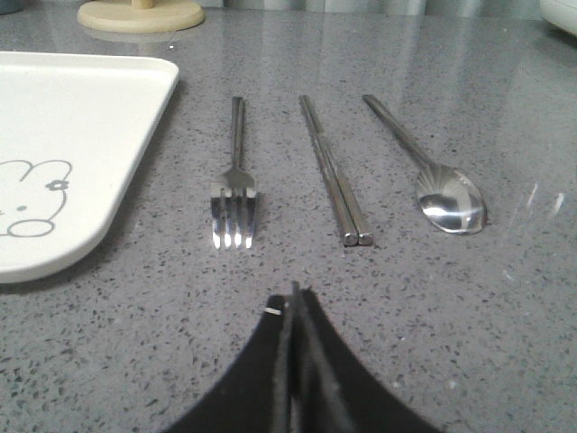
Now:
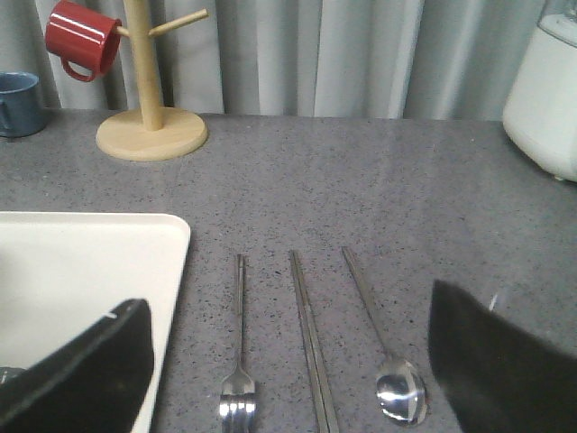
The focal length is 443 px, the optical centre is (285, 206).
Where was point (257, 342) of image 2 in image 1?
[260, 162]
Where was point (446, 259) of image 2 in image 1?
[490, 106]
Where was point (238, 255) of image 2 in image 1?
[237, 97]
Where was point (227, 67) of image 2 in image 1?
out of view
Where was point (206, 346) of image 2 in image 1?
[195, 163]
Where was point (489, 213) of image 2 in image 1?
[534, 77]
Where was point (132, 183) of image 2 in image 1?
[115, 46]
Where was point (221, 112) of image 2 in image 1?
[220, 6]
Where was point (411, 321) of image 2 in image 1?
[454, 151]
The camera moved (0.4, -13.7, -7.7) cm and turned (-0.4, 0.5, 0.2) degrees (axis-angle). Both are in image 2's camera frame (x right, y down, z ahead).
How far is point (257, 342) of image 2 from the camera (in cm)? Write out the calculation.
In image 1: (260, 162)
Lens distortion: small
With the camera's turn undone = (260, 162) rotated by (0.4, -0.5, -0.2) degrees = (256, 159)
Parallax in y = 159 - 342 = -183 px
Pixels from centre = 159 - 206 = -47 px
Depth = (focal length * move down - pixels from centre * move ahead) / parallax = (443 * (-13.7) - (-47) * (-7.7)) / (-183) = (-6069.1 - 361.9) / (-183) = -6431 / (-183) = 35.1 cm
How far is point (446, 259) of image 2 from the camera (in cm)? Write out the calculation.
In image 1: (490, 106)
Lens distortion: small
With the camera's turn undone = (490, 106) rotated by (0.4, -0.5, -0.2) degrees = (485, 102)
Parallax in y = 102 - 259 = -157 px
Pixels from centre = 102 - 206 = -104 px
Depth = (focal length * move down - pixels from centre * move ahead) / parallax = (443 * (-13.7) - (-104) * (-7.7)) / (-157) = (-6069.1 - 800.8) / (-157) = -6869.9 / (-157) = 43.8 cm
